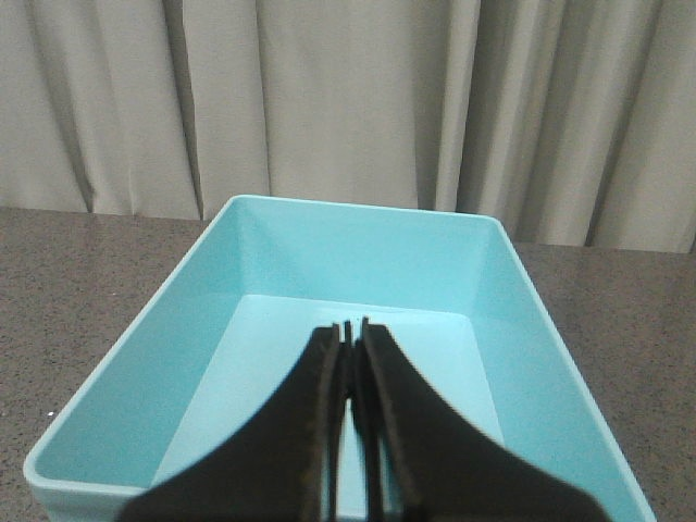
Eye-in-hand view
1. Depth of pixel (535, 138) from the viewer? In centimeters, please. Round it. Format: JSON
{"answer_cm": 67}
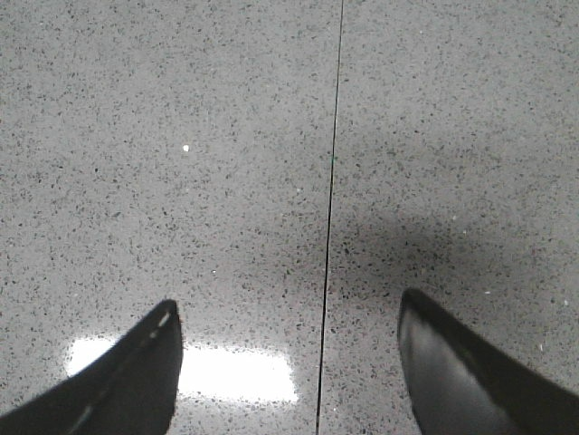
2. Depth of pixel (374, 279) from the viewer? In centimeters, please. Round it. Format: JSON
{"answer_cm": 31}
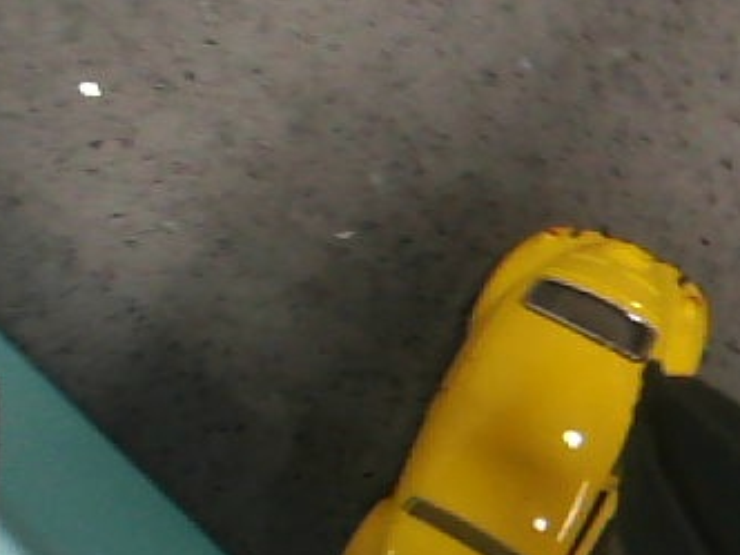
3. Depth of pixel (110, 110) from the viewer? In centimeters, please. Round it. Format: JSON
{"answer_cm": 30}
